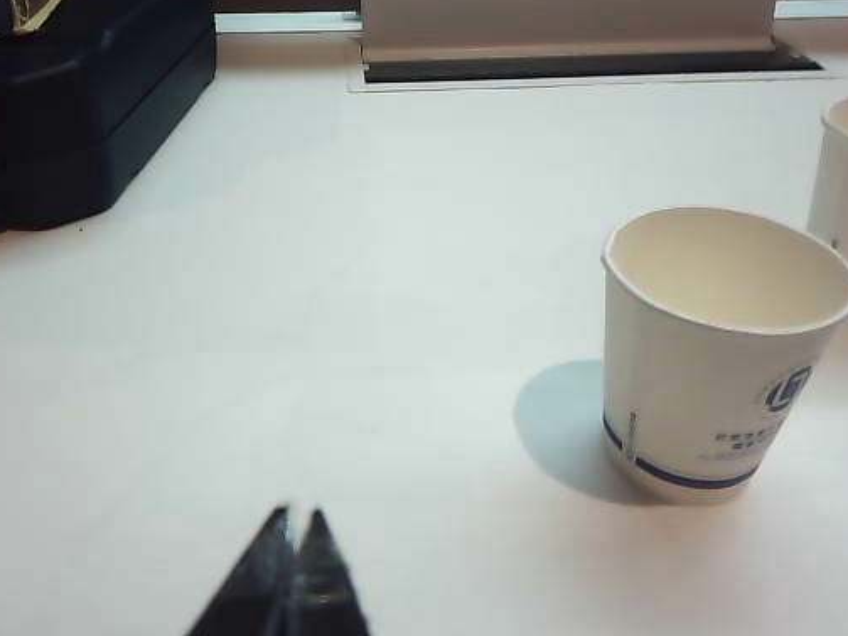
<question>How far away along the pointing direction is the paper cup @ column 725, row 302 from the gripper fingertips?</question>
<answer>Roughly 17.0 centimeters.</answer>
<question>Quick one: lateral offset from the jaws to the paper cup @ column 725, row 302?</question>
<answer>13.7 centimeters to the right.</answer>
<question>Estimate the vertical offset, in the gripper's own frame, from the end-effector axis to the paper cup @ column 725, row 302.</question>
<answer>7.9 centimeters down.</answer>
